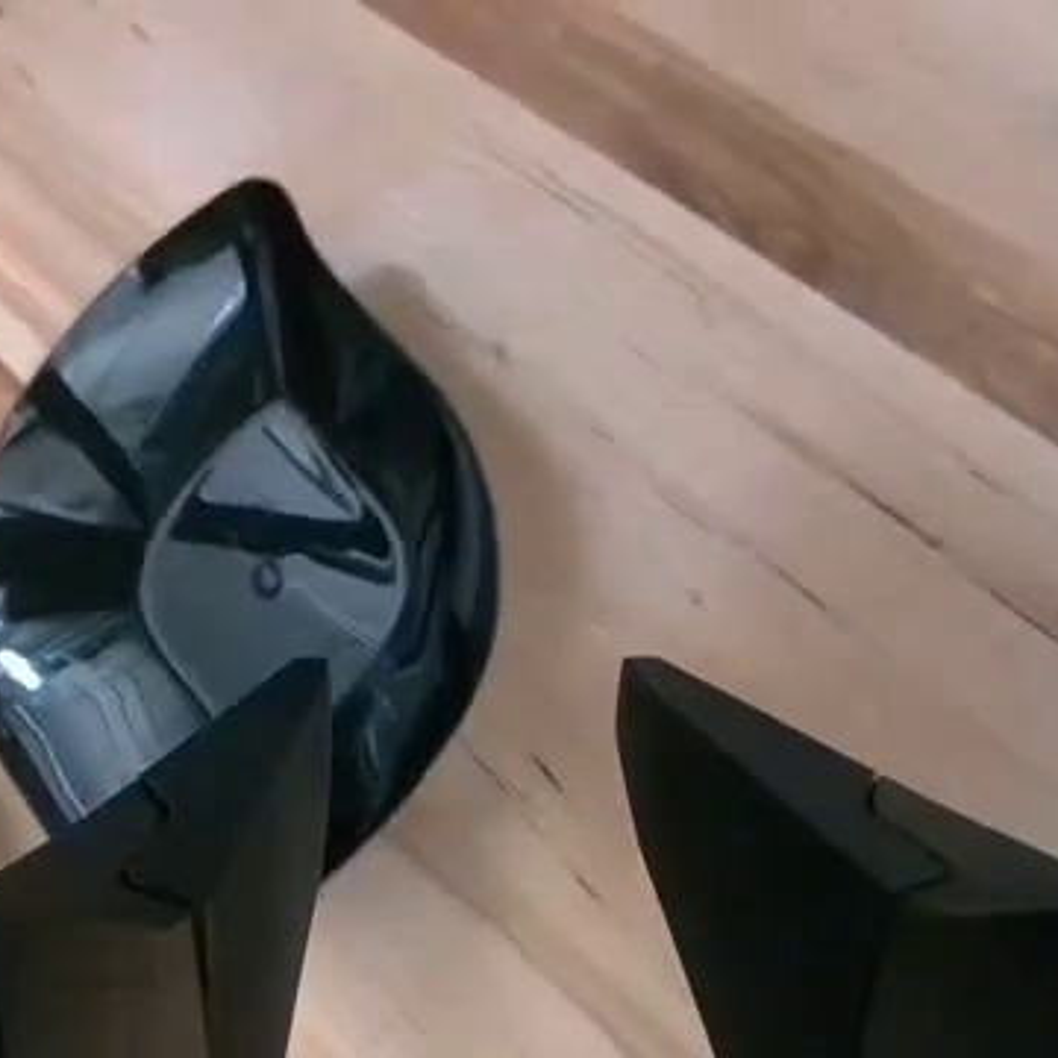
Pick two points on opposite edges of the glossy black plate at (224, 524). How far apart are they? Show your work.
Actual span ~ 8.2 cm
Edges: (48, 360), (395, 805)
Apparent span = sqrt((395 - 48)**2 + (805 - 360)**2) = 564 px
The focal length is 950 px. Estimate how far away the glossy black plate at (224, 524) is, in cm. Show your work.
Distance from the camera = focal length * actual span / apparent span = 950 * 8.2 / 564 = 13.8 cm
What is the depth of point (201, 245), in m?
0.13
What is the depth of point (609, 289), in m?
0.13
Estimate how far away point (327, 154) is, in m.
0.15
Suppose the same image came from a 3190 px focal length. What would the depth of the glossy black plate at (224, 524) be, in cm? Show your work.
Distance from the camera = focal length * actual span / apparent span = 3190 * 8.2 / 564 = 46.4 cm
